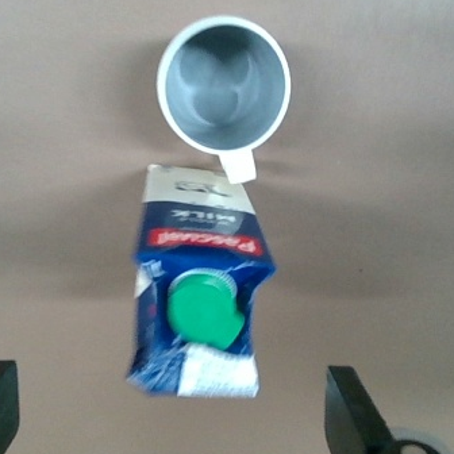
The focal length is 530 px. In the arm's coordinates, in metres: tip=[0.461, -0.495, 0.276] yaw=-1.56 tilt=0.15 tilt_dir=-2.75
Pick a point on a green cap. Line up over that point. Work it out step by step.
Green cap: at (206, 315)
Where the gripper would land: (173, 285)
Offset right in the picture ≈ 0.016 m
Offset up in the picture ≈ -0.013 m
Picture right, in the arm's axes = (cos(yaw), sin(yaw)) = (cos(-1.56), sin(-1.56)) = (0.011, -1.000)
Picture up, in the arm's axes = (-sin(yaw), cos(yaw)) = (1.000, 0.011)
Move = offset right * picture right + offset up * picture up = 0.016 * (0.011, -1.000) + (-0.013) * (1.000, 0.011) = (-0.013, -0.016) m
New position = tip + move = (0.461, -0.495) + (-0.013, -0.016) = (0.448, -0.511) m
Length of the move = sqrt((-0.013)^2 + (-0.016)^2) = 0.021 m
Lined up before moving (within 0.02 m)? 0.021 >= 0.02, so no
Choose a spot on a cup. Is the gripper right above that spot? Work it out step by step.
Cup: at (223, 79)
Where the gripper would land: (173, 285)
Offset right in the picture ≈ 0.042 m
Offset up in the picture ≈ 0.094 m
Picture right, in the arm's axes = (cos(yaw), sin(yaw)) = (cos(-1.56), sin(-1.56)) = (0.011, -1.000)
Picture up, in the arm's axes = (-sin(yaw), cos(yaw)) = (1.000, 0.011)
Move = offset right * picture right + offset up * picture up = 0.042 * (0.011, -1.000) + 0.094 * (1.000, 0.011) = (0.094, -0.041) m
New position = tip + move = (0.461, -0.495) + (0.094, -0.041) = (0.555, -0.536) m
Length of the move = sqrt(0.094^2 + (-0.041)^2) = 0.103 m
Lined up (within 0.02 m)? 0.103 >= 0.02, so no
